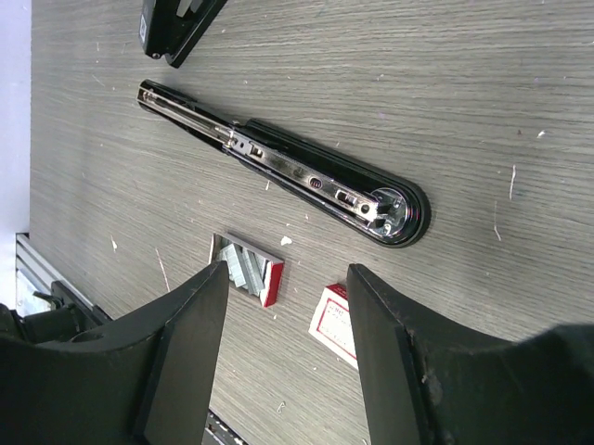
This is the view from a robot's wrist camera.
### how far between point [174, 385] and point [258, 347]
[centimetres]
Roughly 23.0cm.

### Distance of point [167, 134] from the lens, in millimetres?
Roughly 364mm.

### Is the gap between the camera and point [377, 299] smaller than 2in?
No.

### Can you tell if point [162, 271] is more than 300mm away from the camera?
Yes.

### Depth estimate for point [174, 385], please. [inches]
Roughly 3.3in.

